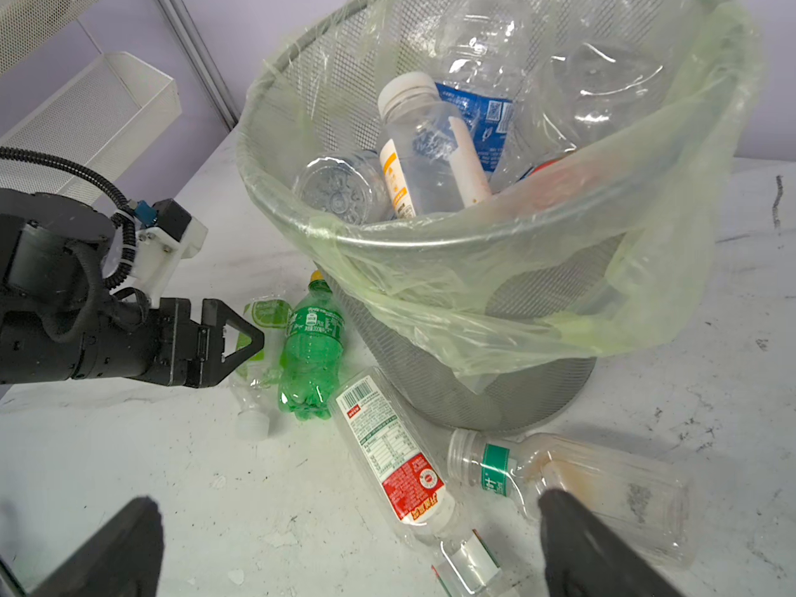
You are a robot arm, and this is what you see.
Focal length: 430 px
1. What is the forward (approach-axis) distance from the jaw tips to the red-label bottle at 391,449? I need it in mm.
184 mm
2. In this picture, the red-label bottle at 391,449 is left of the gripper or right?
right
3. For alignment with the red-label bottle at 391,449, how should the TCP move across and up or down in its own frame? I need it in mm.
right by 41 mm / down by 188 mm
